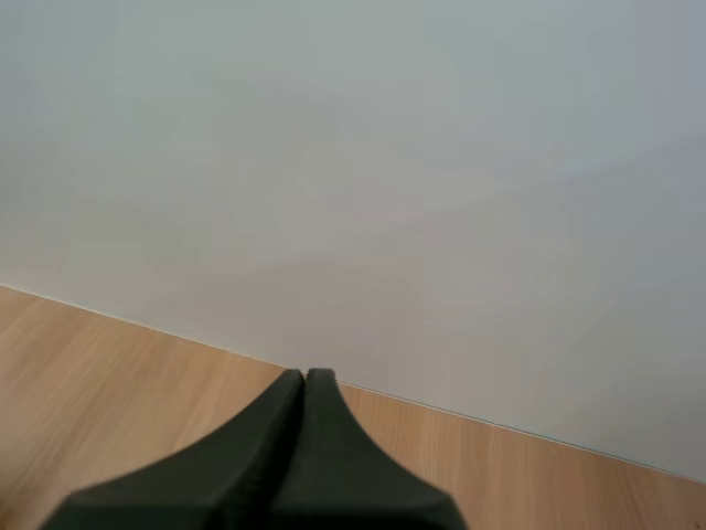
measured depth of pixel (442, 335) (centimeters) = 44.0
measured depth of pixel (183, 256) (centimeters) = 44.9
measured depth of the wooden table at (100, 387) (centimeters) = 50.9
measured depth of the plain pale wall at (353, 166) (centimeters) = 32.8
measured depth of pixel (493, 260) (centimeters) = 35.9
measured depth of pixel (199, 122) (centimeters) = 33.1
